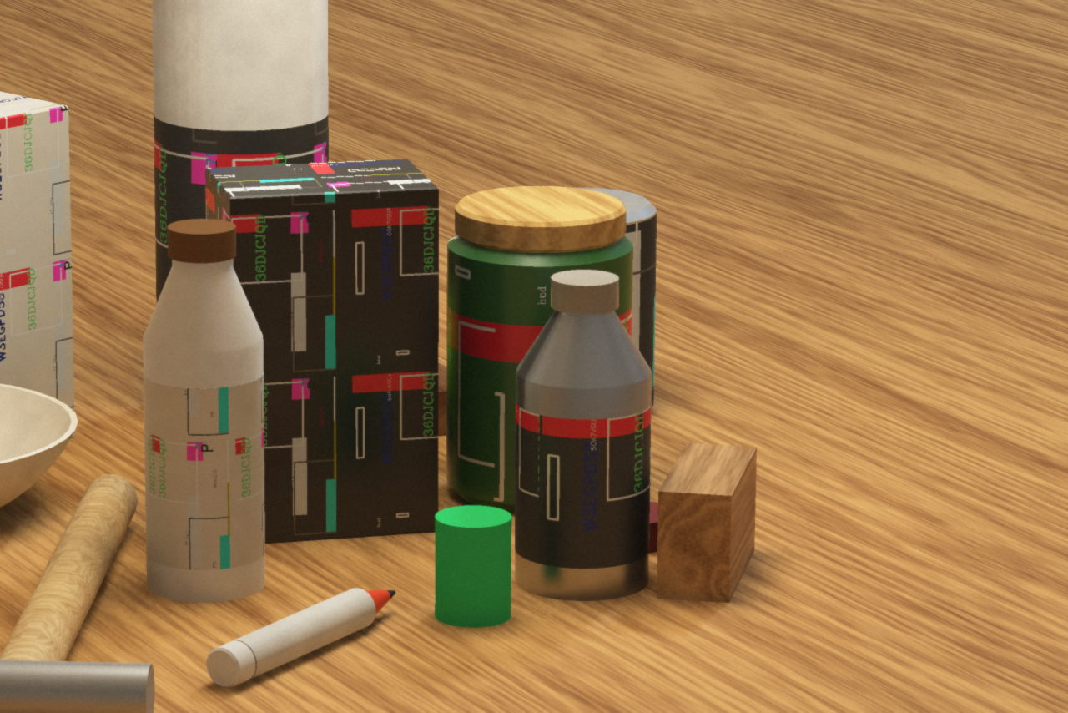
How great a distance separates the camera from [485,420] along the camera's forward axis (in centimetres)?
202.9

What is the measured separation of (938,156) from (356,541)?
3.044 feet

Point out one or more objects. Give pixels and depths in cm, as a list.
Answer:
- marker (294, 636): 182.0 cm
- cylinder (473, 566): 186.7 cm

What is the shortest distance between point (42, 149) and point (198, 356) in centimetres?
27.1

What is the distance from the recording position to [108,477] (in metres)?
2.002

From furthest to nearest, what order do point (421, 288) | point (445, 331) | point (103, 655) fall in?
point (445, 331) > point (421, 288) > point (103, 655)

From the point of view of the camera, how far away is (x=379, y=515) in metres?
2.000

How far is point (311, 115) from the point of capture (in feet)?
7.056

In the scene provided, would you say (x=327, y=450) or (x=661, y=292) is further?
(x=661, y=292)

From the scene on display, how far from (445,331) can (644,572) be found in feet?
1.542

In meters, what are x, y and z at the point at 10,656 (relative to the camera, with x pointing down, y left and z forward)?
(0.122, 0.213, 1.754)

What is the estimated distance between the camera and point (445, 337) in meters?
2.360

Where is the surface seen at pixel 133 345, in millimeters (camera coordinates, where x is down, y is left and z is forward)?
(-6, 217, 2339)

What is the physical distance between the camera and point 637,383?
6.227 feet

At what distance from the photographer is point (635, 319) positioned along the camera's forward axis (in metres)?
2.178

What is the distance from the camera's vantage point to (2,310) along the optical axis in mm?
2109

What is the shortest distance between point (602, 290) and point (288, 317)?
16.0cm

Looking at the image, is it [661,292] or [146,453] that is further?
[661,292]
